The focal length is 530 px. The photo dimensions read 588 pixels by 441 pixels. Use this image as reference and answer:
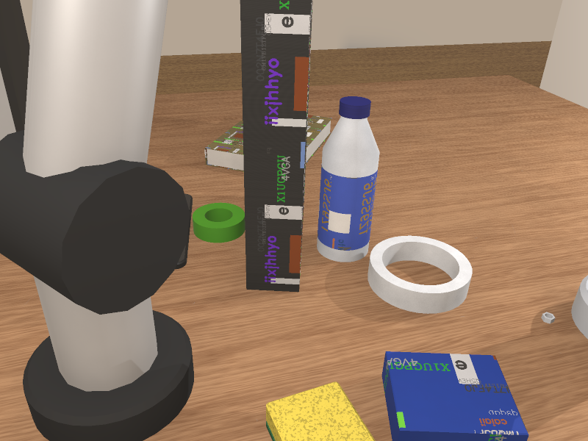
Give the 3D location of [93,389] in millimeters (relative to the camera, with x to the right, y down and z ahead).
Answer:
(-137, 116, 361)

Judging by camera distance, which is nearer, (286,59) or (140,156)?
(140,156)

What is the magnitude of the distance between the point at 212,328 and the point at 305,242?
0.551 ft

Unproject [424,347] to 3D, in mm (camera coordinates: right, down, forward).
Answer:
(113, 110, 457)

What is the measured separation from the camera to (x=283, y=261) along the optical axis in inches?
19.70

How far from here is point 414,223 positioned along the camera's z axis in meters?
0.642

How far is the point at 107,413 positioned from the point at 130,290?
9.2 cm

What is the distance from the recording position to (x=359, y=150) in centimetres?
50.7

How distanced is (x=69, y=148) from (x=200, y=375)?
0.218 meters

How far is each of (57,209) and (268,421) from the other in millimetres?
205

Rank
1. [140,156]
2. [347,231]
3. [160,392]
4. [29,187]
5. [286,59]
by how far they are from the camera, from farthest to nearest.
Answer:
[347,231] → [286,59] → [160,392] → [140,156] → [29,187]

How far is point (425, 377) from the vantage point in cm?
39.0

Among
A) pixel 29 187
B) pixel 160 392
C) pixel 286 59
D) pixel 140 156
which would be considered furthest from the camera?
pixel 286 59

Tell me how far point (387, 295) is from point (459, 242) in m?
0.149

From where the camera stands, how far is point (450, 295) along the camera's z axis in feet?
1.607

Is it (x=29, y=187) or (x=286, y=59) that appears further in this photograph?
(x=286, y=59)

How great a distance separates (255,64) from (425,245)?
27.1cm

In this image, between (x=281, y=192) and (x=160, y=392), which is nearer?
(x=160, y=392)

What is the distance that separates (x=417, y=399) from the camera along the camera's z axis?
1.220ft

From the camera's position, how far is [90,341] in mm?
339

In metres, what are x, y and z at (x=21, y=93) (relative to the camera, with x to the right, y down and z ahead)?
(-1.166, -0.543, 2.259)

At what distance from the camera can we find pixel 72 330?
0.334m

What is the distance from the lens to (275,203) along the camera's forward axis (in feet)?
1.539
